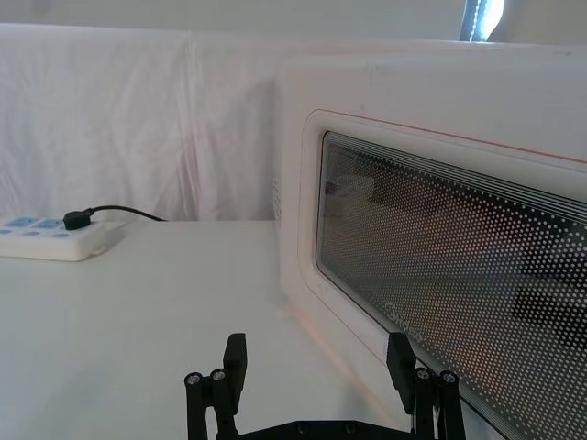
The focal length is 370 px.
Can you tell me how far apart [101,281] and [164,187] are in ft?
0.872

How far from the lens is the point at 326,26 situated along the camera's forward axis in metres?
0.826

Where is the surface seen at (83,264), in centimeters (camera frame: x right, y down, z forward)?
(-27.6, 5.9, 46.8)

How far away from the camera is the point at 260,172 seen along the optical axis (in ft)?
2.195

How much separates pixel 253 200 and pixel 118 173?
24.2cm

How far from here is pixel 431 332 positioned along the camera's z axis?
0.710ft

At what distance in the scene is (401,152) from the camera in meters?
0.218

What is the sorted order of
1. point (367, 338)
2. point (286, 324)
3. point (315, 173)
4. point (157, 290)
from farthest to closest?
point (157, 290), point (286, 324), point (315, 173), point (367, 338)

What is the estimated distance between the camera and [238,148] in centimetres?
65.0

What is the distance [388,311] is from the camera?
0.815 feet

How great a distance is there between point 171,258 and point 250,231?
0.140 metres

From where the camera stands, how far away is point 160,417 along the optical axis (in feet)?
0.852

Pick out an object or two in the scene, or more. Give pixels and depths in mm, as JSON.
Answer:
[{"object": "white power strip", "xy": [47, 240], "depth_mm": 467}]

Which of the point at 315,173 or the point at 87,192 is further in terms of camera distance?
the point at 87,192

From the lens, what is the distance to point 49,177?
629 mm

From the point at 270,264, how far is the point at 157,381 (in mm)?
218

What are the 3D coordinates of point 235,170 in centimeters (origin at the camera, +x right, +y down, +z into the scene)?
(-11.2, -8.8, 66.3)

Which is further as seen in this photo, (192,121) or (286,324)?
(192,121)
